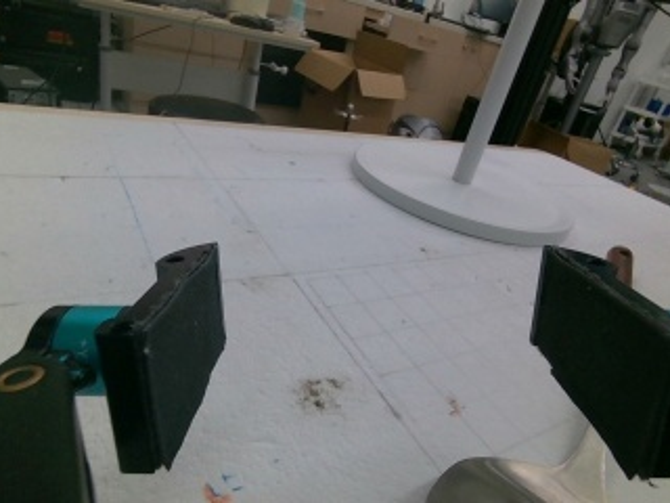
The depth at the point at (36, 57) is 7.4 feet.
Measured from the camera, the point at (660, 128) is 14.7 feet away.
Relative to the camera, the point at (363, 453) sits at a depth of 0.5 feet.
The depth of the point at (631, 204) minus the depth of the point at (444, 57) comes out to -8.9 feet.
